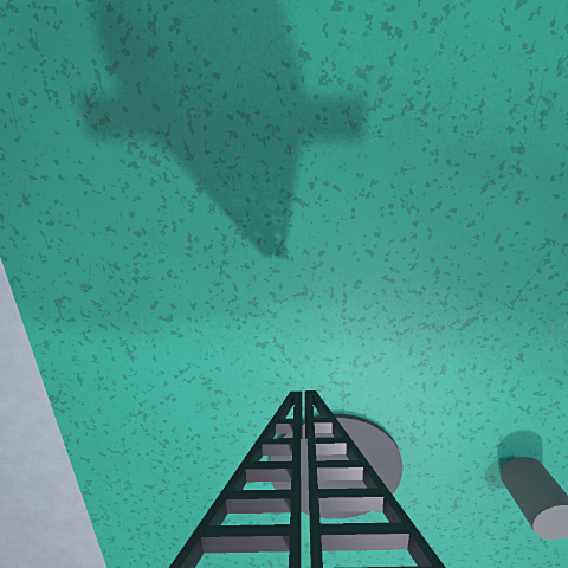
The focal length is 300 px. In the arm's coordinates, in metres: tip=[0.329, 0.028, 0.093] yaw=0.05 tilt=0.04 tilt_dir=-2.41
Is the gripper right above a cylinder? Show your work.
Cylinder: at (541, 498)
Going straight down, the gripper lands at: (305, 329)
Offset right in the picture ≈ 0.145 m
Offset up in the picture ≈ -0.104 m
Picture right, in the arm's axes = (cos(yaw), sin(yaw)) = (cos(0.05), sin(0.05)) = (0.999, 0.050)
Picture up, in the arm's axes = (-sin(yaw), cos(yaw)) = (-0.050, 0.999)
Move = offset right · picture right + offset up · picture up = 0.145 · (0.999, 0.050) + (-0.104) · (-0.050, 0.999) = (0.150, -0.097) m
New position = tip + move = (0.329, 0.028) + (0.150, -0.097) = (0.479, -0.069) m
Distance to move = √(0.150² + (-0.097)²) = 0.179 m
Lined up (within 0.02 m)? 0.179 ≥ 0.02, so no
